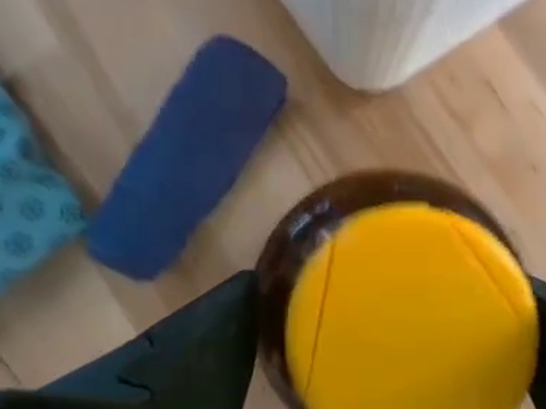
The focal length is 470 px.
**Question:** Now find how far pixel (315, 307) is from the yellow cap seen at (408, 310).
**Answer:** 0.7 in.

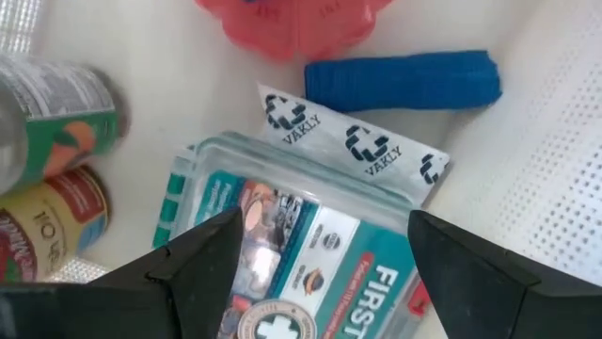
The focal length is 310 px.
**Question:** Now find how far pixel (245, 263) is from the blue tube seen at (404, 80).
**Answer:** 5.1 in.

